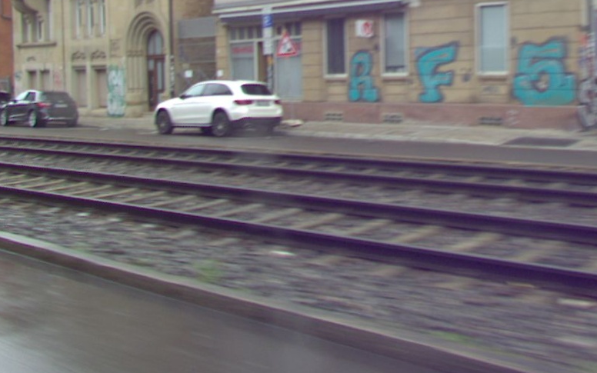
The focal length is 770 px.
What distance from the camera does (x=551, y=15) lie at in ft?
61.7

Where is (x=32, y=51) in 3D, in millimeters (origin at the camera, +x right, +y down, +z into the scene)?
(-12864, -6492, 38635)

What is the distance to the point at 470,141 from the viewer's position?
19.1m

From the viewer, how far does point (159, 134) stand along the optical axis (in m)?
28.6

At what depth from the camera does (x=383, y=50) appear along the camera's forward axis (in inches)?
909

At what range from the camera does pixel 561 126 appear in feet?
62.2

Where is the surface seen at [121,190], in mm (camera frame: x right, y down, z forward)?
(-2567, 20, 11809)

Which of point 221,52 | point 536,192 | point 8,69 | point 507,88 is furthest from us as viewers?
point 8,69

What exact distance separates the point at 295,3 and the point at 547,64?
939 cm

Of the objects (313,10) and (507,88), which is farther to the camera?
(313,10)

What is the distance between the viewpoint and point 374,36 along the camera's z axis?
75.8 feet

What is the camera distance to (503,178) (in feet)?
35.7

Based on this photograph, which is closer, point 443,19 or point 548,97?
point 548,97

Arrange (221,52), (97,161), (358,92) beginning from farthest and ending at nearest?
(221,52), (358,92), (97,161)

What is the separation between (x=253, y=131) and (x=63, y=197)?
11366 mm

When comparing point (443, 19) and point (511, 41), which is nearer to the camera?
point (511, 41)

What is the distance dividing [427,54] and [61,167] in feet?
36.2

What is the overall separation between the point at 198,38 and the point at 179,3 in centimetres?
210

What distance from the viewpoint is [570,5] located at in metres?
18.4

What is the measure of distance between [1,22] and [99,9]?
11.7 m

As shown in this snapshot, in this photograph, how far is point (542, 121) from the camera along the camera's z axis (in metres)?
19.3

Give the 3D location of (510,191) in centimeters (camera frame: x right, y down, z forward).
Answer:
(256, 7, 914)

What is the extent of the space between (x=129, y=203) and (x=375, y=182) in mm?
3265
